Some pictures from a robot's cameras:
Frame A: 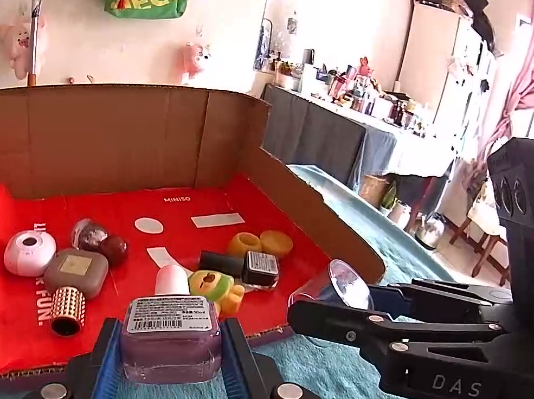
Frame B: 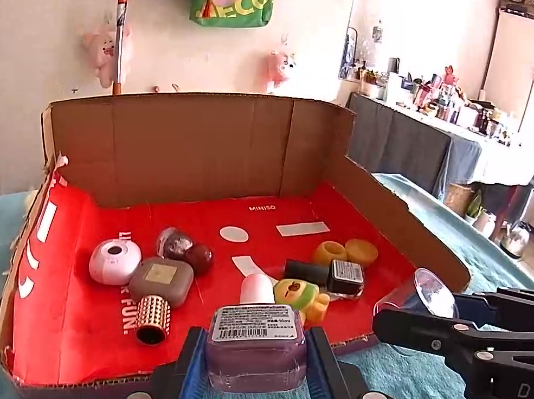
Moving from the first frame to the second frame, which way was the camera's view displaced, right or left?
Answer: Left
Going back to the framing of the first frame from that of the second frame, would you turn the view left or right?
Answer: Right
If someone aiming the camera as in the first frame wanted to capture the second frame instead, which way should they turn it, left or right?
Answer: Left
